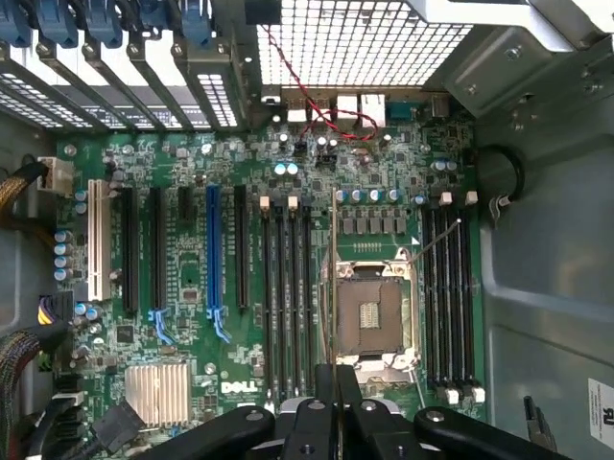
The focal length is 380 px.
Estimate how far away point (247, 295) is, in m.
0.283
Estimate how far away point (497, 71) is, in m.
0.207
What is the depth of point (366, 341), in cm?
29.0
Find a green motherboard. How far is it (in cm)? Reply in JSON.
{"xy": [221, 224], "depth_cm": 28.7}
